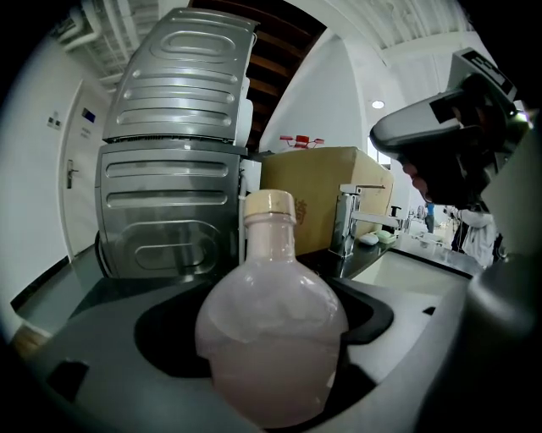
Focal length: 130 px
distance from camera to the spot at (212, 157)? Answer: approximately 14.3 inches
Guess how far the spot at (253, 115) is from the lens. Answer: approximately 55.6 inches
depth from camera for the spot at (199, 217) Answer: approximately 15.1 inches
is the spot at (207, 128) further away than 30 inches from cam Answer: no
Need the closer of the spot at (268, 219) and the spot at (268, 156) to the camera. Answer: the spot at (268, 219)
Tell me the distance from the camera to the spot at (187, 225). Answer: approximately 14.5 inches
